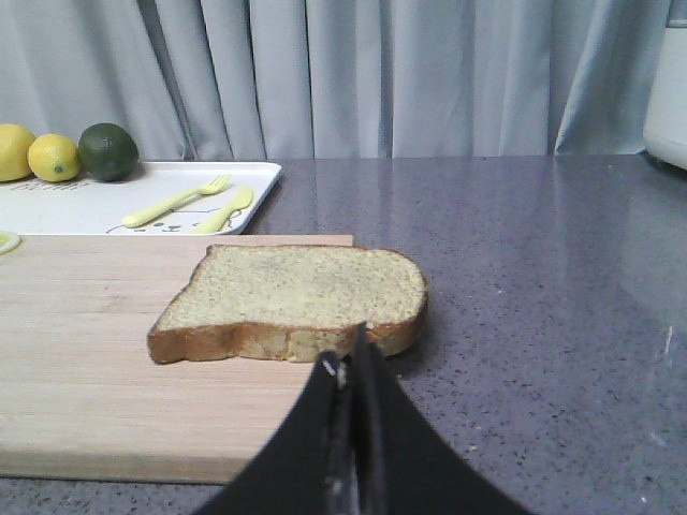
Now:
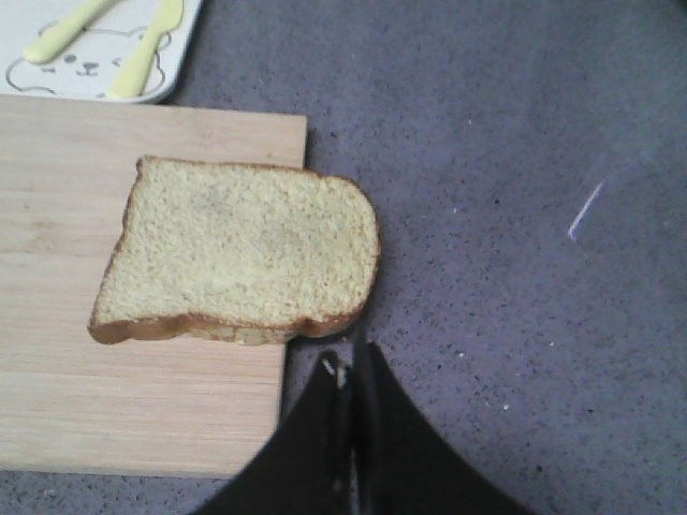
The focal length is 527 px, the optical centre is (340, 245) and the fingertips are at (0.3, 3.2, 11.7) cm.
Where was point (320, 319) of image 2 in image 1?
[371, 326]
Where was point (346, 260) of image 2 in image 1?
[394, 293]
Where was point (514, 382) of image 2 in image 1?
[596, 407]
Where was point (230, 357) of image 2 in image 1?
[281, 371]
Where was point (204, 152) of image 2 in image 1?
[264, 244]
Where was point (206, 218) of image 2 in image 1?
[264, 272]
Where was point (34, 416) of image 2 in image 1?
[78, 414]
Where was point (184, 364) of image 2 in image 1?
[235, 376]
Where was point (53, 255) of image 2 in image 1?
[122, 313]
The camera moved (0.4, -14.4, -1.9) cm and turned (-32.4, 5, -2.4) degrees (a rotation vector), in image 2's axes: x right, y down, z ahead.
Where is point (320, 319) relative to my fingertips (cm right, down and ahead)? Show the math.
Match in image 1: (371, 326)
Lens distortion: small
Without the rotation = (371, 326) rotated by (32.4, -5, 2.4) degrees = (327, 14)
Shift in y = 14 - 319 = -305 px
Pixels from centre = 14 - 245 = -231 px
Depth = (focal length * move down - pixels from centre * move ahead) / shift = (527 * (-14.4) - (-231) * (-1.9)) / (-305) = (-7588.8 - 438.9) / (-305) = -8027.7 / (-305) = 26.3 cm
Right of the camera = (x - centre x) * depth / focal length = (320 - 340) * 26.3 / 527 = -1.0 cm
Down from the camera = (y - centre y) * depth / focal length = (319 - 245) * 26.3 / 527 = 3.7 cm
From the fingertips = (right, down, depth) - fingertips = (-1.0, 3.7, 26.3) - (0.3, 3.2, 11.7) = (-1.3, 0.5, 14.6) cm
Would closing now pinch that exact spot? no
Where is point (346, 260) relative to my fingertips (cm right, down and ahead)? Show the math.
Match in image 1: (394, 293)
Lens distortion: small
Without the rotation = (394, 293) rotated by (32.4, -5, 2.4) degrees = (355, -24)
Shift in y = -24 - 260 = -284 px
Pixels from centre = -24 - 245 = -269 px
Depth = (focal length * move down - pixels from centre * move ahead) / shift = (527 * (-14.4) - (-269) * (-1.9)) / (-284) = (-7588.8 - 511.1) / (-284) = -8099.9 / (-284) = 28.5 cm
Right of the camera = (x - centre x) * depth / focal length = (346 - 340) * 28.5 / 527 = 0.3 cm
Down from the camera = (y - centre y) * depth / focal length = (260 - 245) * 28.5 / 527 = 0.8 cm
From the fingertips = (right, down, depth) - fingertips = (0.3, 0.8, 28.5) - (0.3, 3.2, 11.7) = (0.0, -2.4, 16.8) cm
Would closing now pinch that exact spot? no
